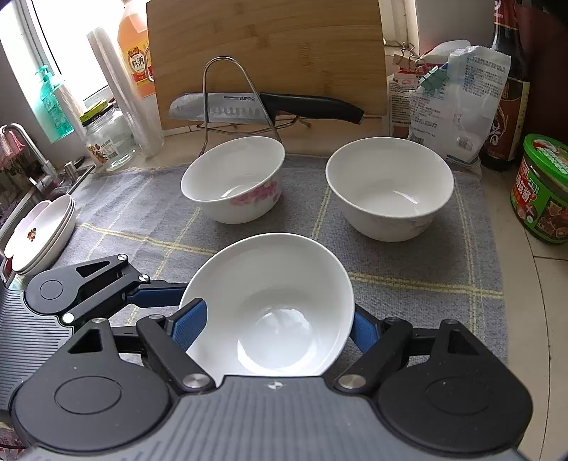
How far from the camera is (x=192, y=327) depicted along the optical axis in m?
0.11

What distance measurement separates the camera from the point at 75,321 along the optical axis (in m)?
0.12

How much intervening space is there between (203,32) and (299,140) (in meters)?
0.22

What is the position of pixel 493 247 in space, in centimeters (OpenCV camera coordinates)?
(20.3, 0.4, 18.2)

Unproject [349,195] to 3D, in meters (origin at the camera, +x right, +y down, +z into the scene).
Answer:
(0.070, -0.045, 0.237)

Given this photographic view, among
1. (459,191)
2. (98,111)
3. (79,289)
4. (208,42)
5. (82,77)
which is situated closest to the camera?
(79,289)

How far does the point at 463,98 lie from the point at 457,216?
134mm

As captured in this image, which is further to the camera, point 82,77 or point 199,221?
point 82,77

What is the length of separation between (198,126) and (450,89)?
35.9 cm

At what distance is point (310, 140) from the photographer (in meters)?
0.35

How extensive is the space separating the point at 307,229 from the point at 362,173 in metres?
0.08

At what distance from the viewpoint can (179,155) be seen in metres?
0.43

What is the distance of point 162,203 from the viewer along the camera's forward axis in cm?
34.0

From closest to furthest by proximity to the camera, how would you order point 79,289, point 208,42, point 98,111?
point 79,289 < point 208,42 < point 98,111

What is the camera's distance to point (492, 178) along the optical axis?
0.23m

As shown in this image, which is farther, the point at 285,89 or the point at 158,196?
the point at 158,196

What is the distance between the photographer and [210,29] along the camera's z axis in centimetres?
27.0

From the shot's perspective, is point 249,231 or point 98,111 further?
point 98,111

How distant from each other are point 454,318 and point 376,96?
250mm

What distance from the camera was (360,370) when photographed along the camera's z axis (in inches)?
2.38

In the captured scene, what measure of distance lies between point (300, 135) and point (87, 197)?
0.44 meters

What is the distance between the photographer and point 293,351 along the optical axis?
0.468 ft

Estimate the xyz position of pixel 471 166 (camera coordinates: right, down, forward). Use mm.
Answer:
(233, -91, 239)
